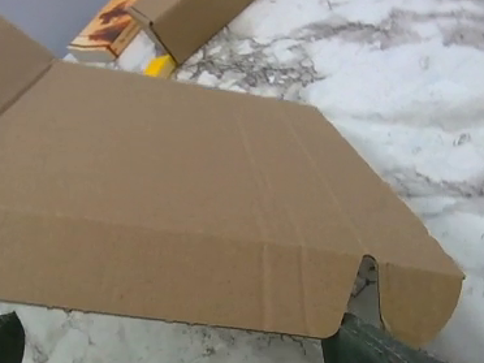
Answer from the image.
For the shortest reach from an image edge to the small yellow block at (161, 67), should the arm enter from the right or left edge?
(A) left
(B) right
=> (A)
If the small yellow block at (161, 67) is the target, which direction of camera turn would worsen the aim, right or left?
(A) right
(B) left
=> (A)
